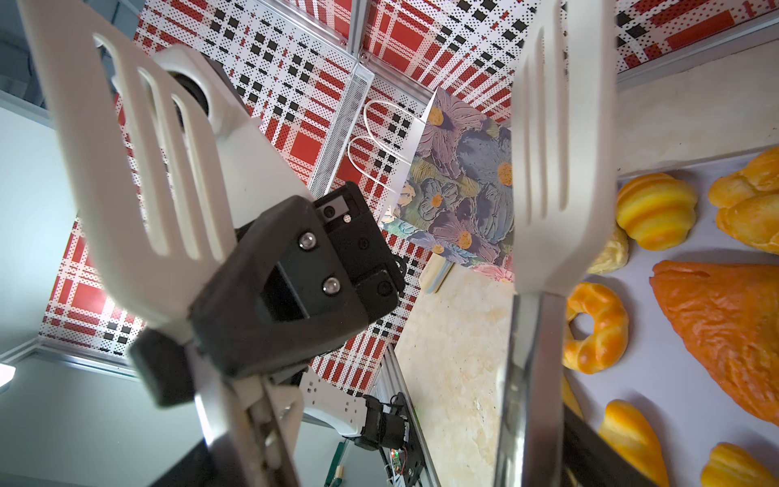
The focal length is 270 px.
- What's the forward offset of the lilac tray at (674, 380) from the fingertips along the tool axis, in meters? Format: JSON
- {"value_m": 0.109}
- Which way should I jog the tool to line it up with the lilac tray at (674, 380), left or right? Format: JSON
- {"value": "right"}
